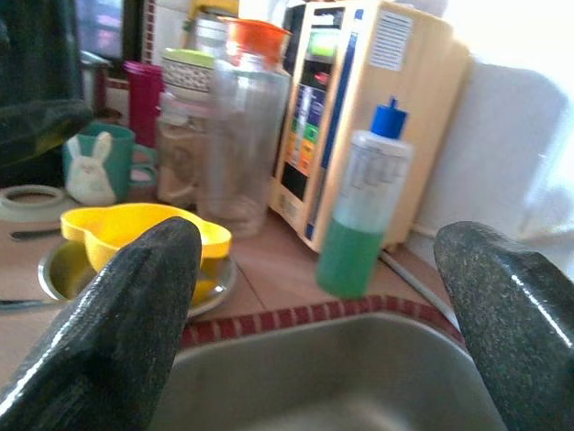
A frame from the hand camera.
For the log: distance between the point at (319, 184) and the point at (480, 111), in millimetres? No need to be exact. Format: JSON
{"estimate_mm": 220}
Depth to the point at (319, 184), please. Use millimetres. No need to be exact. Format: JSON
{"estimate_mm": 423}
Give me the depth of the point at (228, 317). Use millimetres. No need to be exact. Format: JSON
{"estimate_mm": 335}
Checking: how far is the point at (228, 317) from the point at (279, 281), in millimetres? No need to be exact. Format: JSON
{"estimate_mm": 84}
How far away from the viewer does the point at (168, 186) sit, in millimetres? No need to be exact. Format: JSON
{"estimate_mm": 495}
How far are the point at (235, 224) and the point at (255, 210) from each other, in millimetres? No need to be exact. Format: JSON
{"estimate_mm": 31}
